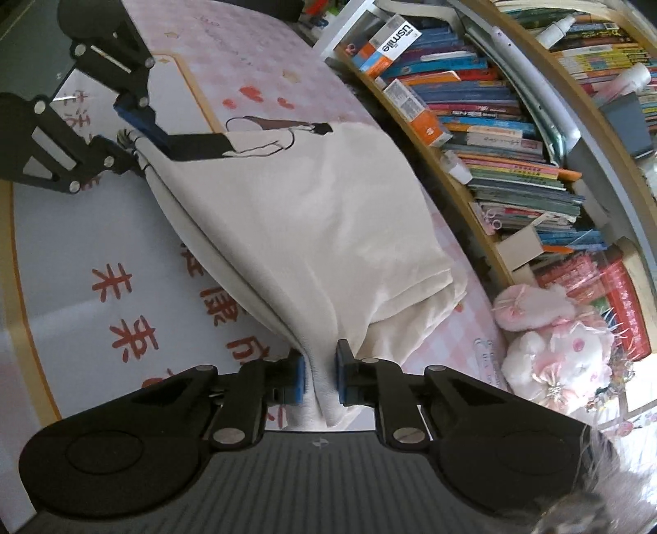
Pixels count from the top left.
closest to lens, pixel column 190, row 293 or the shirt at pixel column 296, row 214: Pixel column 190, row 293
